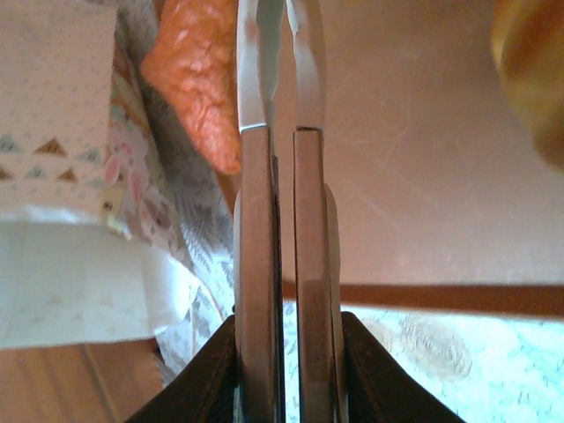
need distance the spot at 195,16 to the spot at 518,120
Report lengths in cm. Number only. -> 16.4
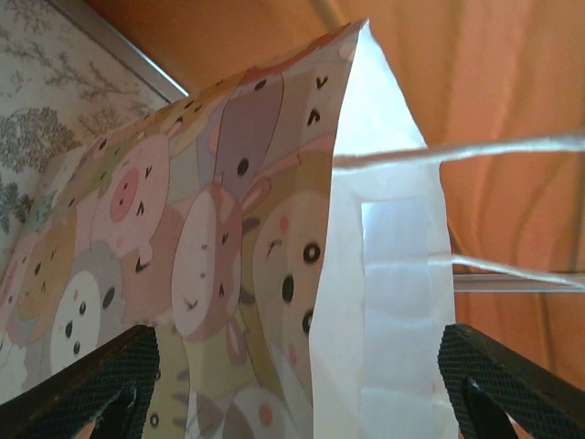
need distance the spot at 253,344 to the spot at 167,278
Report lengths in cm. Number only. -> 4.8
